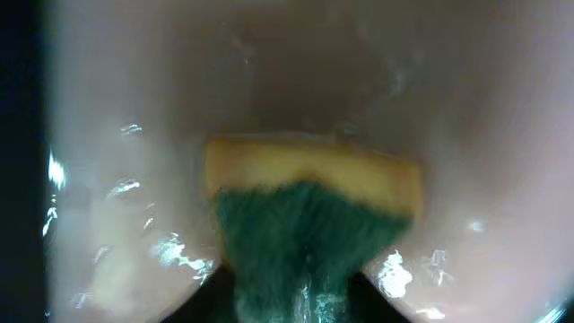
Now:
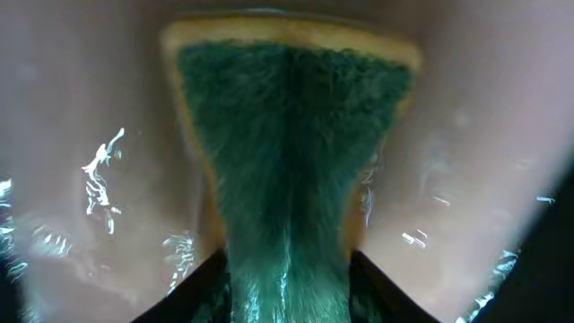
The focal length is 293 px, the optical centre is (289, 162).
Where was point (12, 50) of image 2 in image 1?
[107, 79]
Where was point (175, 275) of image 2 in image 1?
hidden
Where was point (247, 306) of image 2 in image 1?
out of view
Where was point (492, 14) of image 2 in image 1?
[546, 93]
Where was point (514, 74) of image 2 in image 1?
[559, 147]
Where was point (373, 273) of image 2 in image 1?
on the gripper
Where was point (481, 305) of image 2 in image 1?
out of view
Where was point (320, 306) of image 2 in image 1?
out of view
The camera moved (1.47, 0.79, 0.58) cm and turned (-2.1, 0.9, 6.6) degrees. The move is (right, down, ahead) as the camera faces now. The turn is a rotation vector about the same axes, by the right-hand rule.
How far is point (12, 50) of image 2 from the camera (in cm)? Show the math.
Same point in image 1: (107, 79)
Lens distortion: small
With the camera's turn undone = (107, 79) rotated by (2.1, -0.9, -6.6) degrees = (90, 89)
Shift in x = 90 − 12 = 78 px
Pixels from centre = 90 − 289 = -199 px
Depth = (focal length × move right − pixels from centre × move ahead) / shift = (293 × 1.47 − (-199) × 0.58) / 78 = (430.71 − (-115.42)) / 78 = 546.13 / 78 = 7.0 cm
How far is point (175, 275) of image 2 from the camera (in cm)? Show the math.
Same point in image 1: hidden, so can't triangulate
Depth ≈ 10.3 cm
